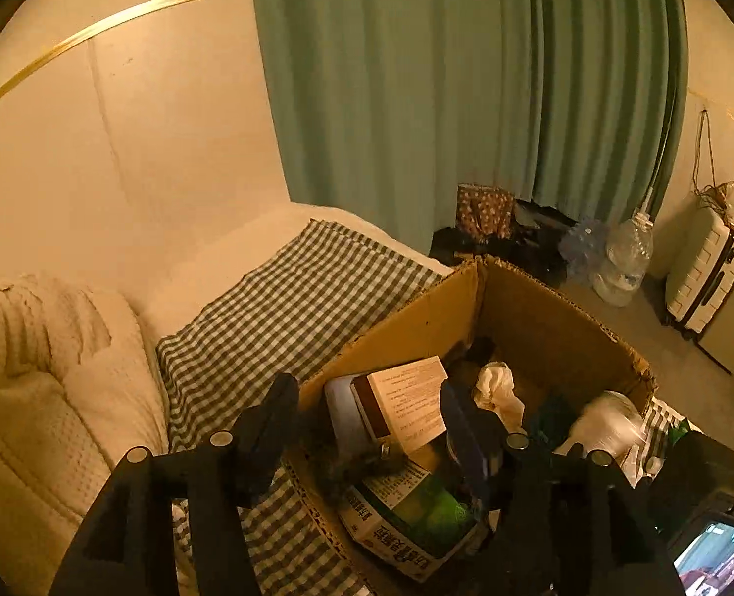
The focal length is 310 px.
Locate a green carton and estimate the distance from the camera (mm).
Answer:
[410, 519], 175 mm

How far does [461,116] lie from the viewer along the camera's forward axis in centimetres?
109.5

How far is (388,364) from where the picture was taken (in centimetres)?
28.7

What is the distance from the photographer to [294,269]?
532mm

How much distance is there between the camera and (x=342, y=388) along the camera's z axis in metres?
0.236

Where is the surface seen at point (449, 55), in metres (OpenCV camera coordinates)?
(0.303, -0.909, 0.843)

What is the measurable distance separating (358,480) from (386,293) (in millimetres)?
304

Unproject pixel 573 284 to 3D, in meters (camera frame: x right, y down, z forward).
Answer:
(1.002, -0.068, 1.237)

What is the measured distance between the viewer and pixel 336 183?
2.763 ft

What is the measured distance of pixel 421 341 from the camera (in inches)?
11.97

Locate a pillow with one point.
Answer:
(49,365)

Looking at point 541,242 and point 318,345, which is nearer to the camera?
point 318,345

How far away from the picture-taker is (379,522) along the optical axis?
0.173m

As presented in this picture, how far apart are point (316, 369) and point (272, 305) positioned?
0.483ft

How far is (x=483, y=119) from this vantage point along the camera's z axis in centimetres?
119.9

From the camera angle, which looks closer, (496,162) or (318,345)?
(318,345)

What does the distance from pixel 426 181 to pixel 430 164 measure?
6.7 centimetres

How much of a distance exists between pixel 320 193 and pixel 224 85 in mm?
470

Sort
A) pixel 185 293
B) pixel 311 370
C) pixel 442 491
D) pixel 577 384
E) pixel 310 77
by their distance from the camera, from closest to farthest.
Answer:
pixel 442 491 → pixel 577 384 → pixel 311 370 → pixel 185 293 → pixel 310 77
